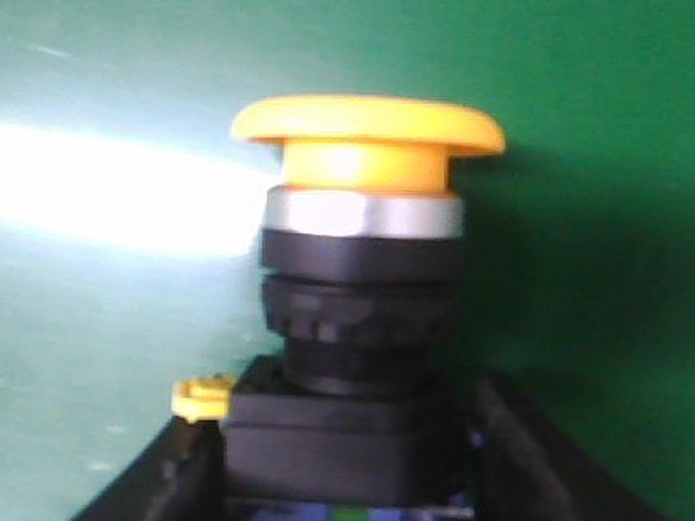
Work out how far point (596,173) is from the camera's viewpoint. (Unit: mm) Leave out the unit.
130

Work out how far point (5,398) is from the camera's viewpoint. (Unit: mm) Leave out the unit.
133

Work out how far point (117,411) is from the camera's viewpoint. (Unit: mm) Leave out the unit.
133

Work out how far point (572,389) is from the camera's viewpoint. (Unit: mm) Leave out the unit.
133

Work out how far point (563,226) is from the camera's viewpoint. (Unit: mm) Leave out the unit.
130

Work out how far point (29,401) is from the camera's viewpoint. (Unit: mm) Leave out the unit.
133

